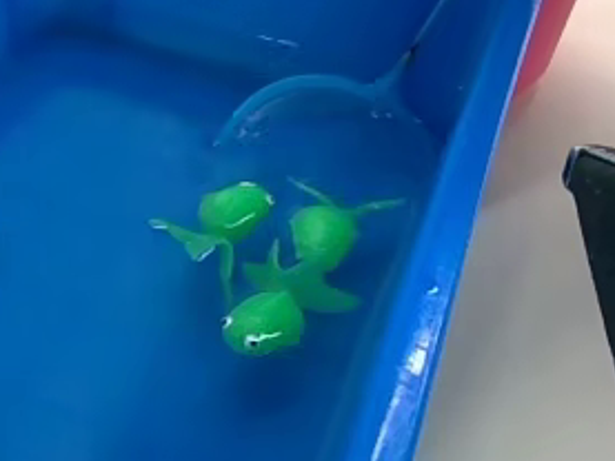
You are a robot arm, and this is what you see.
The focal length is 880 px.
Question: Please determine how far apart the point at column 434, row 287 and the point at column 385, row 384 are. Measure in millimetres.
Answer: Around 28 mm, point to point.

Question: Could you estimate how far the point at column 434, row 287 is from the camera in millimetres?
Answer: I'd say 164 mm.

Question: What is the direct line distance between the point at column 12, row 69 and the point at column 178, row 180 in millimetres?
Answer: It comes to 89 mm.

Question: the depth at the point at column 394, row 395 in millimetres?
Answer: I'd estimate 141 mm.

